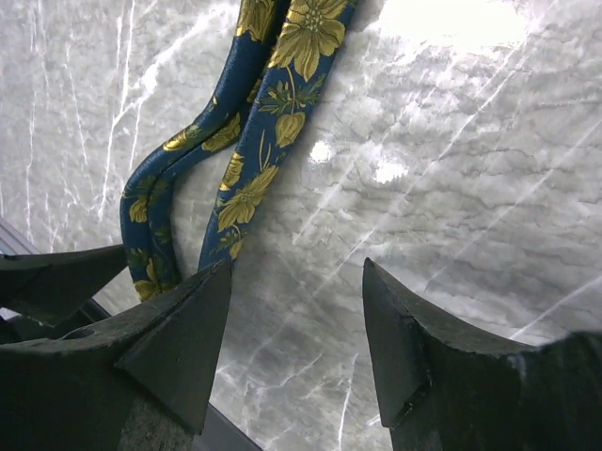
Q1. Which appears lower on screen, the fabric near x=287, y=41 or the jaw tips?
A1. The jaw tips.

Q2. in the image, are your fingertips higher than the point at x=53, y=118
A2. No.

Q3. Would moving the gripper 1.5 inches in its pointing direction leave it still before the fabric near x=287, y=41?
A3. Yes.

